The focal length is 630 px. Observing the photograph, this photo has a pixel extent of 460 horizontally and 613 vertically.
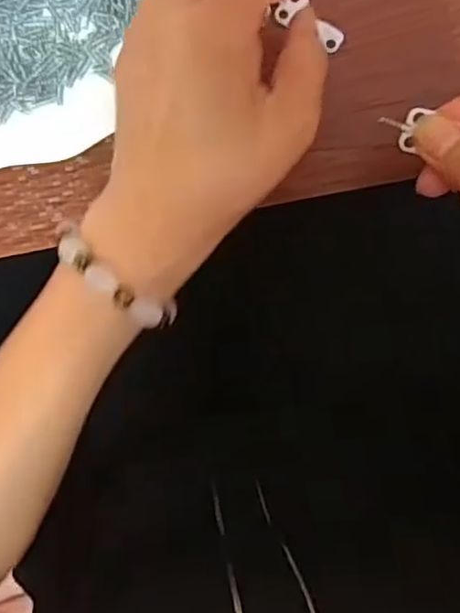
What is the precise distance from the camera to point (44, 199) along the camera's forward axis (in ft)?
1.099

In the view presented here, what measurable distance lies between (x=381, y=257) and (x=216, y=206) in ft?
0.714

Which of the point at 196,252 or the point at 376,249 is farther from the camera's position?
the point at 376,249

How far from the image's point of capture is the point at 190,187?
0.230 m

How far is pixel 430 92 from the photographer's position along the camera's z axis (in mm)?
307

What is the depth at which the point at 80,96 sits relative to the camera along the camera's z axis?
0.313 meters

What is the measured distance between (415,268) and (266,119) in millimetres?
220

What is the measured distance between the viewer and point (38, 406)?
0.261 metres

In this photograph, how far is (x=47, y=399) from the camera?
0.261m

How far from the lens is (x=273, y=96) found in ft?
0.768

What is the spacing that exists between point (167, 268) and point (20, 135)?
5.19 inches

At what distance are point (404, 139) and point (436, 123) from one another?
0.014 m

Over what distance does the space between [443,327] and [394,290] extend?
0.037 m

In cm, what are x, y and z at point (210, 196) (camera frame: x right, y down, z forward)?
(-0.7, -4.2, 23.3)

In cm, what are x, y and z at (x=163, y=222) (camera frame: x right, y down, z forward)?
(-2.5, -3.2, 23.3)

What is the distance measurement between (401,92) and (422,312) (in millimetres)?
163

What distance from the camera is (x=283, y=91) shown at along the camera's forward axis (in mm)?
238

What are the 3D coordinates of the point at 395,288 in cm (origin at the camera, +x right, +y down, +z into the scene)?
(10.9, -1.4, 42.6)

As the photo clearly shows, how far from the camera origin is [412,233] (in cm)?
41.3
